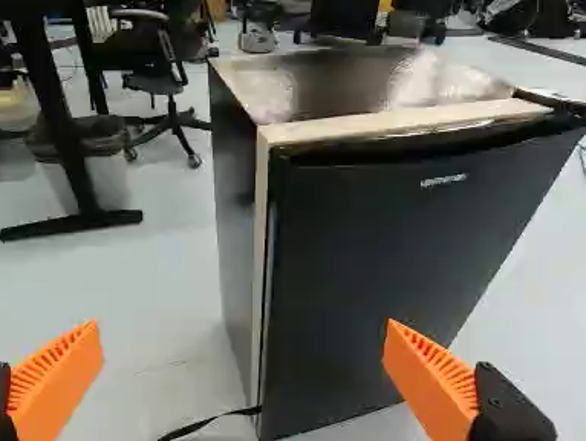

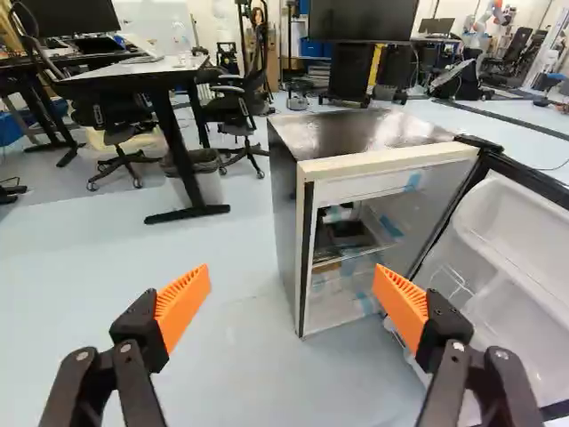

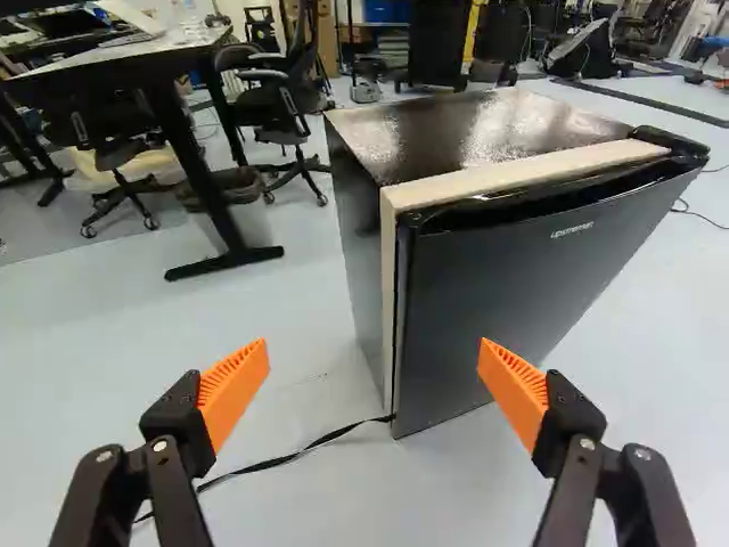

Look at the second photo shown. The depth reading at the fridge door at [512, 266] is 44.8 cm.
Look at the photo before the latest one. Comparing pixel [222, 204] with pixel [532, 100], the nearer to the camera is pixel [222, 204].
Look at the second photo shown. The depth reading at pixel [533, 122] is 334.6 cm.
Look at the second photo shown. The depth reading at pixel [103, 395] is 10.2 cm.
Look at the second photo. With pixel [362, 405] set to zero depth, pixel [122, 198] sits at 95.6 cm.
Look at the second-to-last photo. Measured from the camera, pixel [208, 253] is 126.7 cm away.
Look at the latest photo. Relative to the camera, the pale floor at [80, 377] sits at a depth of 98.7 cm.
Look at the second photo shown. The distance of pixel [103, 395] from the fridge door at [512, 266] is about 66.4 cm.
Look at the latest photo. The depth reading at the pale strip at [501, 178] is 32.7 cm.
